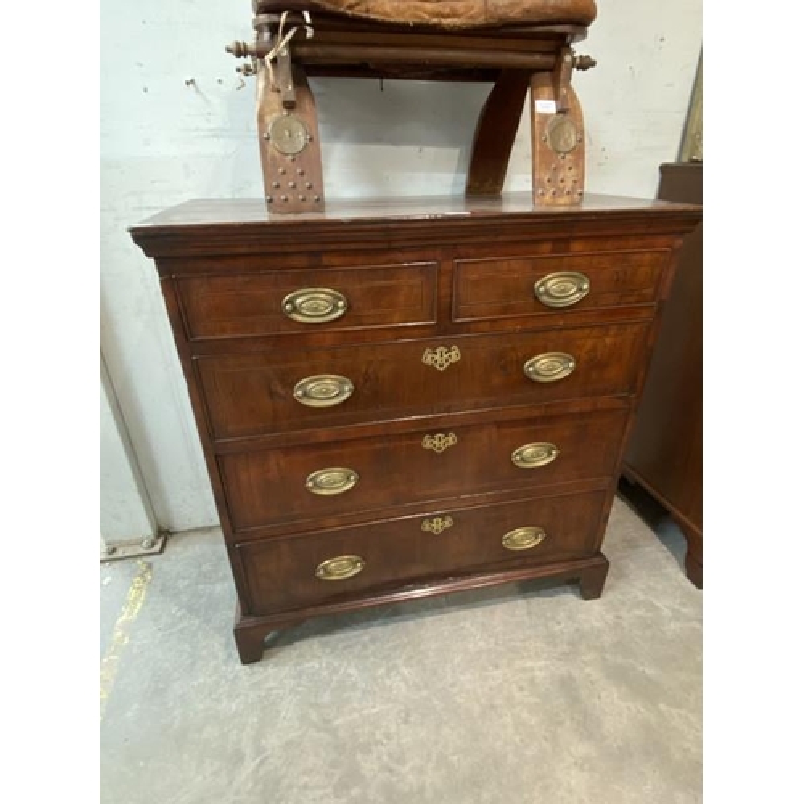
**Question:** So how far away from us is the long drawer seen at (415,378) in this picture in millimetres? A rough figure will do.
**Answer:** 970 millimeters

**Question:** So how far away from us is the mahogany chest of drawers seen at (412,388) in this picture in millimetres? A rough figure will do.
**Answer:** 978 millimeters

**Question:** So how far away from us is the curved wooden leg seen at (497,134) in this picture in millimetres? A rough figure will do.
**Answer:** 1198 millimeters

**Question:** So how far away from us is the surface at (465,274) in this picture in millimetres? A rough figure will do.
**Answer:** 909 millimeters

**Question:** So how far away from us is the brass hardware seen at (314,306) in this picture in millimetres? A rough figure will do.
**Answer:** 874 millimeters

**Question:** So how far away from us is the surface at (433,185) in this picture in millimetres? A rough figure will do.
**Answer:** 1293 millimeters

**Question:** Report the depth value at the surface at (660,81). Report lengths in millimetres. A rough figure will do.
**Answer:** 1319 millimeters

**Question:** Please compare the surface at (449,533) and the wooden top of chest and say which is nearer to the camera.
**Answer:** the wooden top of chest

